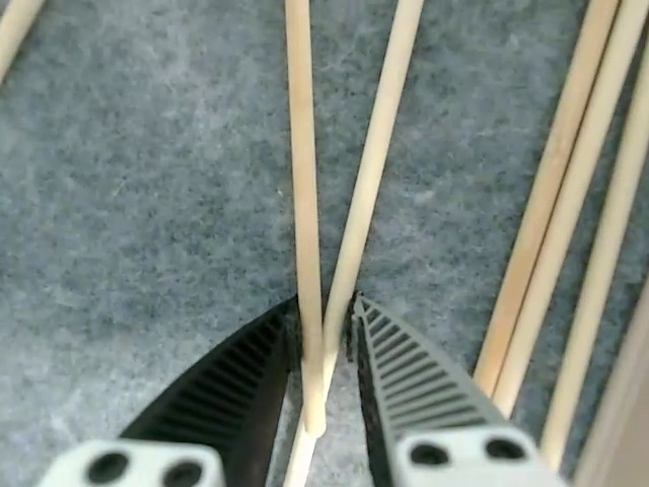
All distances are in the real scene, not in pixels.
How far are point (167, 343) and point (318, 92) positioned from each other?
0.261ft

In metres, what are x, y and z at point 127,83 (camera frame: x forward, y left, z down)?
(0.120, 0.051, -0.041)

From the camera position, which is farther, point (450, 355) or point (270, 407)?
point (450, 355)

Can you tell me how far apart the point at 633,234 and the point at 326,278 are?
79mm

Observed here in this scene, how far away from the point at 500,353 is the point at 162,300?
0.09 m

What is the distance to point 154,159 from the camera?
122 mm

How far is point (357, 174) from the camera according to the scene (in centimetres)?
11.9

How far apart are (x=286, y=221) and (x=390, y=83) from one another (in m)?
0.04

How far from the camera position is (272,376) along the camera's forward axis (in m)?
0.10

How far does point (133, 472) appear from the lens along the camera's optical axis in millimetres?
71

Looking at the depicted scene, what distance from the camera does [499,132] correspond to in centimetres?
11.6

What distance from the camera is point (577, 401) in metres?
0.12

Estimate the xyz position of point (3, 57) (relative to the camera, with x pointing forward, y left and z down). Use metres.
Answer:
(0.116, 0.082, -0.047)

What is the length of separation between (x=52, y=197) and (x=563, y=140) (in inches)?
5.27

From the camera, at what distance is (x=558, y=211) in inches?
4.59

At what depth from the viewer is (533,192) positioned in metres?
0.12

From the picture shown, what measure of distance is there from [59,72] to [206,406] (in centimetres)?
9.4

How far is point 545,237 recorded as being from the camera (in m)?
0.12

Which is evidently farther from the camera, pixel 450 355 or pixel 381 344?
pixel 450 355

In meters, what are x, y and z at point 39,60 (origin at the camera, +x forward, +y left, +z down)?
(0.120, 0.075, -0.048)

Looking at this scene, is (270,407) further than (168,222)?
No
